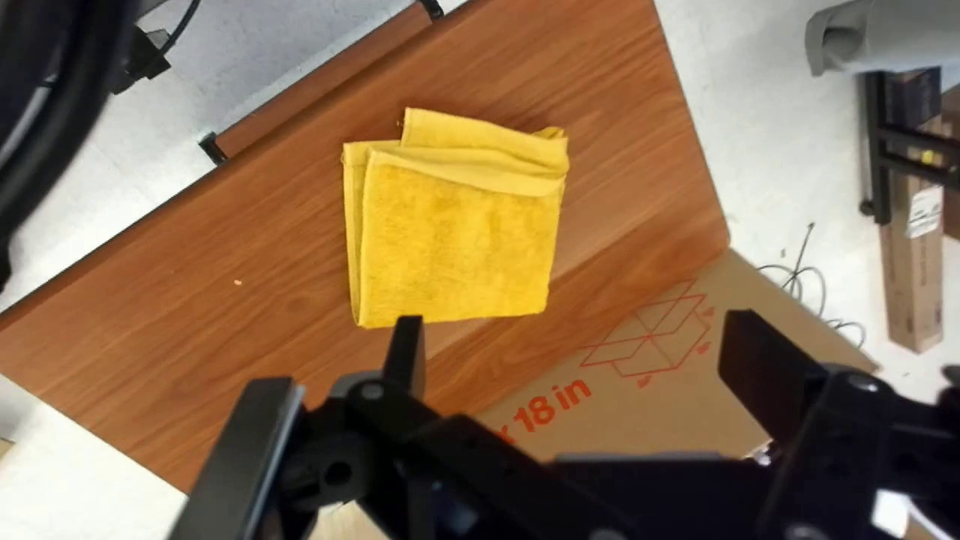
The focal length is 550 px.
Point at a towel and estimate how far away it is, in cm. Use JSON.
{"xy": [457, 247], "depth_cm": 47.7}
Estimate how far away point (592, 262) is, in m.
0.533
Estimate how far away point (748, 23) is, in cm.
130.1
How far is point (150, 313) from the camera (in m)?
0.446
